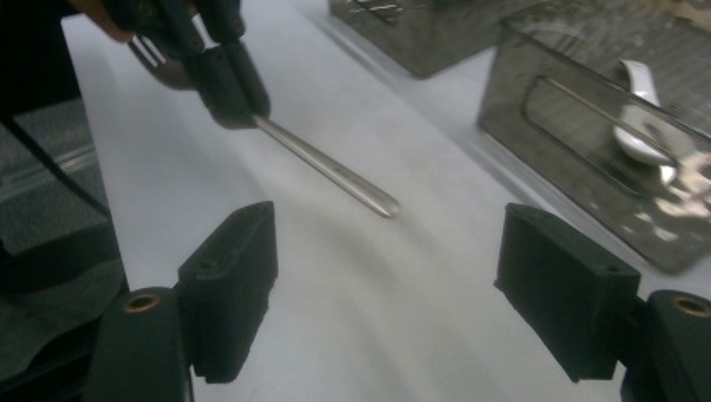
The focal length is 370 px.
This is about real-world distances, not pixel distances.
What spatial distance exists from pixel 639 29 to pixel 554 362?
0.309m

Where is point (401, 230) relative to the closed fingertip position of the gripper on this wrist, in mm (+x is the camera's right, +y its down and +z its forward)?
(19, 11, 102)

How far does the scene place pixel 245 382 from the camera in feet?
0.553

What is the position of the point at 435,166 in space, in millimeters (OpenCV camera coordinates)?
(53, -23, 243)

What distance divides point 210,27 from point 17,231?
121.9 cm

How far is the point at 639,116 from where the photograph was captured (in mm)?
162

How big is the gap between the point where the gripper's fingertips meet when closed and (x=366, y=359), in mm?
92

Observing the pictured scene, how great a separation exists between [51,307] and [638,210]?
37.7cm

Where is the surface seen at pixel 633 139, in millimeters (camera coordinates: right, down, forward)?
(168, -37, 218)

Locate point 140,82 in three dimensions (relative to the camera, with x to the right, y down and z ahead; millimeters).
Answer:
(-184, -101, 309)

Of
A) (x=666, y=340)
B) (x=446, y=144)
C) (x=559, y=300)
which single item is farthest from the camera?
(x=446, y=144)

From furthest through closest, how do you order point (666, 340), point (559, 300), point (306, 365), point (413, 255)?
point (413, 255) > point (306, 365) > point (559, 300) > point (666, 340)

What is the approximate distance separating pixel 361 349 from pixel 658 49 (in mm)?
351

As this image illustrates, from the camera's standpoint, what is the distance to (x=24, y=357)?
0.210 meters

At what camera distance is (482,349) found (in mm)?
174

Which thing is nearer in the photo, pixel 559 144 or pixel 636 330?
pixel 636 330

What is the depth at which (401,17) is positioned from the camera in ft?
0.904

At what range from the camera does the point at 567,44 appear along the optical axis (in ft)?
0.861

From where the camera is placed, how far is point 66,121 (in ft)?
4.109

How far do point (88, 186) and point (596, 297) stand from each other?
132.2 centimetres

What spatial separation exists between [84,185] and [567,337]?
1326 mm

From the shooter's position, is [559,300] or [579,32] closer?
[559,300]

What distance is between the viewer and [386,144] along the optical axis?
0.257 metres

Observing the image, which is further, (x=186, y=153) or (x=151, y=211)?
(x=186, y=153)

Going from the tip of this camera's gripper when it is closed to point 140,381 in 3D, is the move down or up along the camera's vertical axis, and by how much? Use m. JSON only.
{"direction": "down", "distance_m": 0.017}

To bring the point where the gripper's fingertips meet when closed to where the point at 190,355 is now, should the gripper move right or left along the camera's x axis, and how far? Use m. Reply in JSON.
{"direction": "left", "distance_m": 0.040}

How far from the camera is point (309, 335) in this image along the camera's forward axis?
0.181 metres
